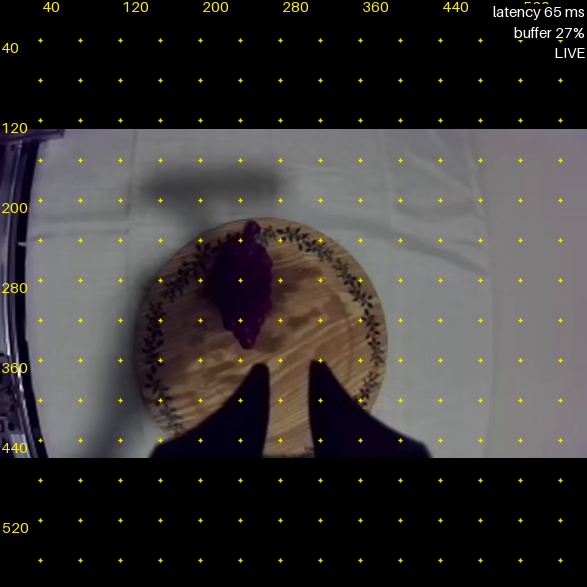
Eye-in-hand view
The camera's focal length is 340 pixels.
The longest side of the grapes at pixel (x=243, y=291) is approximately 11 centimetres.
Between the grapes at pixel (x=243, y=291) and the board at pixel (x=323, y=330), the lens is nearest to the grapes.
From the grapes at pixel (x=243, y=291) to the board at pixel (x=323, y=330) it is 12 centimetres.
